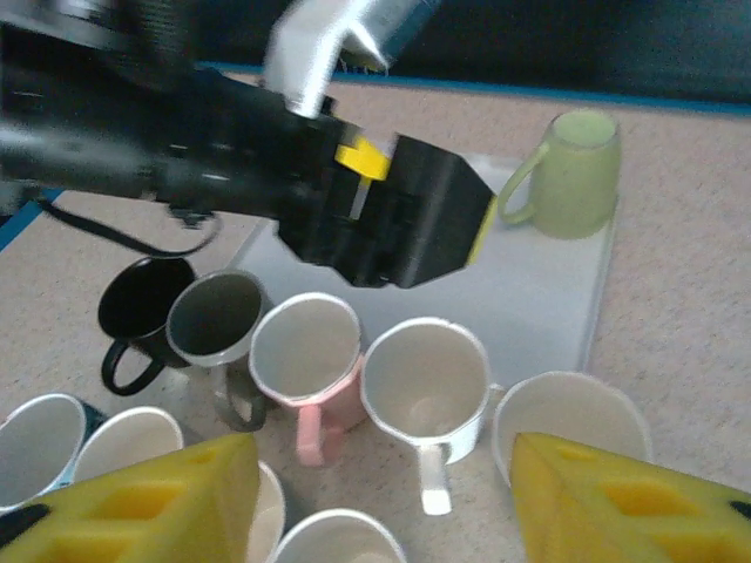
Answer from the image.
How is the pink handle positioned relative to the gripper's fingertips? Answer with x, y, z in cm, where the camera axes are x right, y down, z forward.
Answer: -3.9, 6.0, 20.6
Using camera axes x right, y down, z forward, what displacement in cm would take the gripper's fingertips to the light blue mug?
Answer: -26.6, 8.3, 26.9
